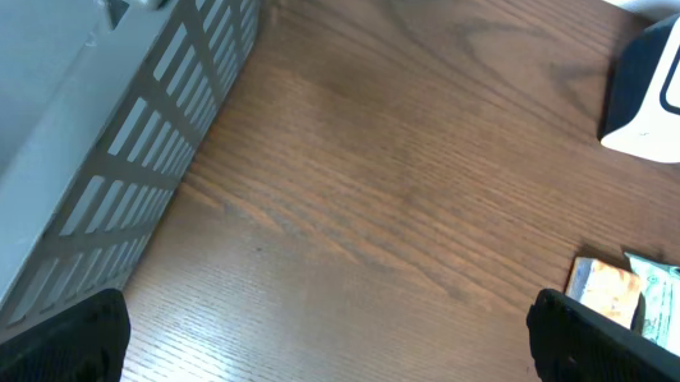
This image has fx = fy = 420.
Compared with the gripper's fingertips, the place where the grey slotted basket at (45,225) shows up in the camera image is higher.
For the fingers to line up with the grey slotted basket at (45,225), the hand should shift 88 mm left.
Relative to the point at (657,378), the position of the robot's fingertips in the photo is higher.
